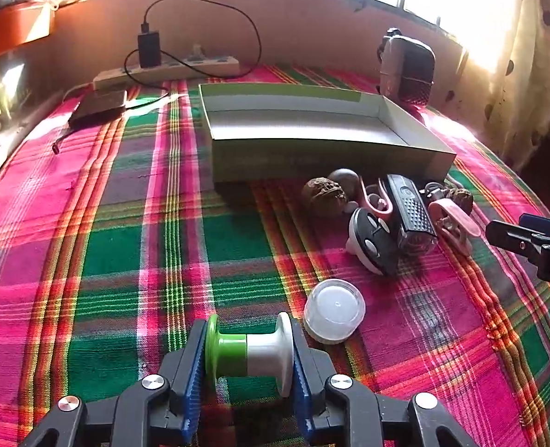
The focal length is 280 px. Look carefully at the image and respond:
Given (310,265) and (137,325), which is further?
(310,265)

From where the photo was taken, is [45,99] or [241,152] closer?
[241,152]

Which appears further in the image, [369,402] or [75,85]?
[75,85]

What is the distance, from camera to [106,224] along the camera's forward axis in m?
0.16

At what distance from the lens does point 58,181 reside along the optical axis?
0.630ft

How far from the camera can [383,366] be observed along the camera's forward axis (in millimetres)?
118

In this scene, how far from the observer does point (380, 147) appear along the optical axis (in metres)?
0.22

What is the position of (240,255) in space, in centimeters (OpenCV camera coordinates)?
(-1.9, 1.8, 15.8)

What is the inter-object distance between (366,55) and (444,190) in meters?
0.54

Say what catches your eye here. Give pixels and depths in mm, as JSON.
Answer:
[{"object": "open shallow grey cardboard box", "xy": [331, 152], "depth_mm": 210}, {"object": "round white plastic cap", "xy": [334, 311], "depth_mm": 119}, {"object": "green-and-white plastic spool", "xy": [249, 353], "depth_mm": 93}]

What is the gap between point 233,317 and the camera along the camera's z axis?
129mm

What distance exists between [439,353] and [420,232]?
0.243 feet

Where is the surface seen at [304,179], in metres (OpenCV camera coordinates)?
(0.023, -0.034, 0.220)

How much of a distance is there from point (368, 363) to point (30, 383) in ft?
0.54

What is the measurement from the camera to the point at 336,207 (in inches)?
6.89

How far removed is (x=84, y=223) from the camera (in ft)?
0.53

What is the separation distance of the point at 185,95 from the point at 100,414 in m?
0.38

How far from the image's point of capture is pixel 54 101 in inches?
15.25
